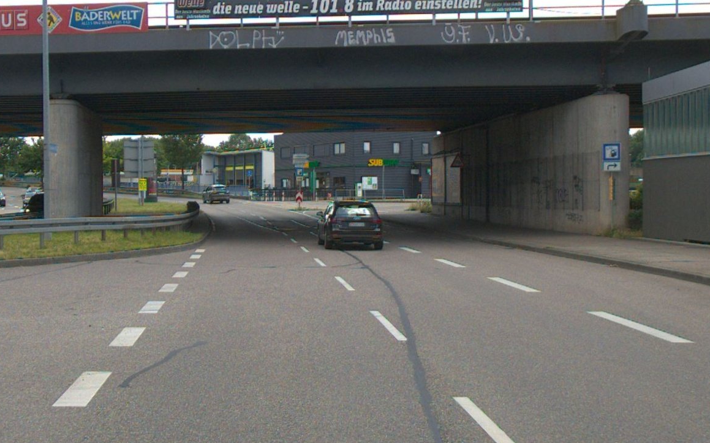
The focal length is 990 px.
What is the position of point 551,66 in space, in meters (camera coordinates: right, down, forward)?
(7.07, -5.37, 36.37)

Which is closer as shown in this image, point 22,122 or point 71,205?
point 71,205

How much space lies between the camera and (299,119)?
4983cm

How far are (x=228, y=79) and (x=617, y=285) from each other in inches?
831

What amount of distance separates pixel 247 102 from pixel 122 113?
855cm

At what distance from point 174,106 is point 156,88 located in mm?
5781

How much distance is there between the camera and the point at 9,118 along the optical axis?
46459 millimetres

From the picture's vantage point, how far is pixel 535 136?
42039mm

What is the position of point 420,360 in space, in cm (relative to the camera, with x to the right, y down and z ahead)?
(63, 128, 968)

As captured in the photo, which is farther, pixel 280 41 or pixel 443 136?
pixel 443 136

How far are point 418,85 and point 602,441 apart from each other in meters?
30.4

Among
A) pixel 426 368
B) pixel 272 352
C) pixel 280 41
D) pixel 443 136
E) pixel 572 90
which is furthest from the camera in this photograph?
pixel 443 136

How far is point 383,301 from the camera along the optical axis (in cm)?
1538

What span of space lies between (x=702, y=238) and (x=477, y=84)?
416 inches

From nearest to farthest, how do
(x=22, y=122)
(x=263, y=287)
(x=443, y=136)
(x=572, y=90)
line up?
1. (x=263, y=287)
2. (x=572, y=90)
3. (x=22, y=122)
4. (x=443, y=136)

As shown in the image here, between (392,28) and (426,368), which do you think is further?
(392,28)

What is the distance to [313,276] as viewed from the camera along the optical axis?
19928 millimetres

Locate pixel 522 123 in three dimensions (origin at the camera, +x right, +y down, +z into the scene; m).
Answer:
(7.24, -4.08, 43.58)

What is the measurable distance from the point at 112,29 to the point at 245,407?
2909cm

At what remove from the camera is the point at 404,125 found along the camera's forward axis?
183ft

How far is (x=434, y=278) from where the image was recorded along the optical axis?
20.0 m

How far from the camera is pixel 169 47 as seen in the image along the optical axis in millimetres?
34258

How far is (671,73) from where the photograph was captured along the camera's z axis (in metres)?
36.3
